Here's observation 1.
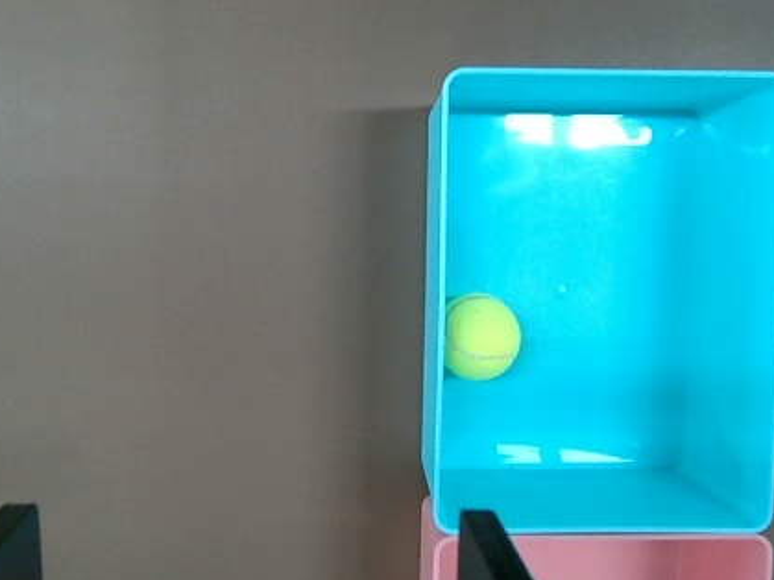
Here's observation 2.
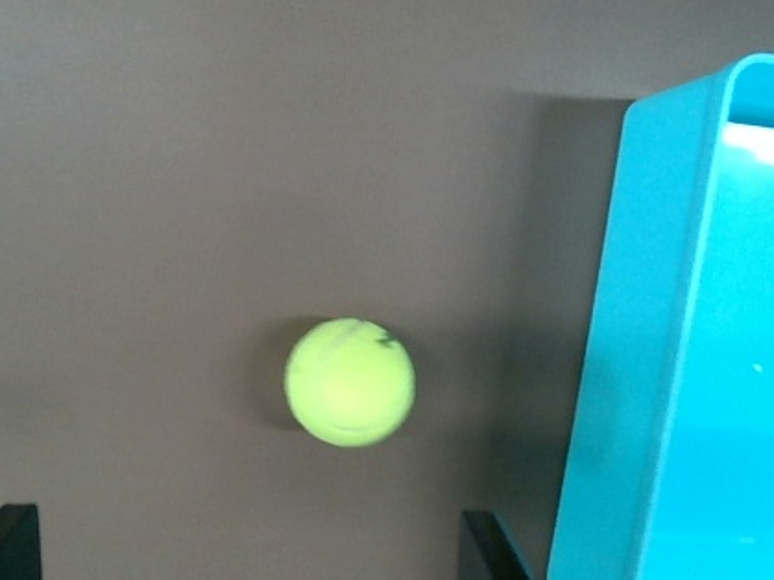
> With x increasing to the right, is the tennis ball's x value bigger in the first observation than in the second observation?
yes
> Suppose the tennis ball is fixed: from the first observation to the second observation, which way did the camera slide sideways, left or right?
right
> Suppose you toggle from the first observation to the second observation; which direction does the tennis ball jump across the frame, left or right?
left
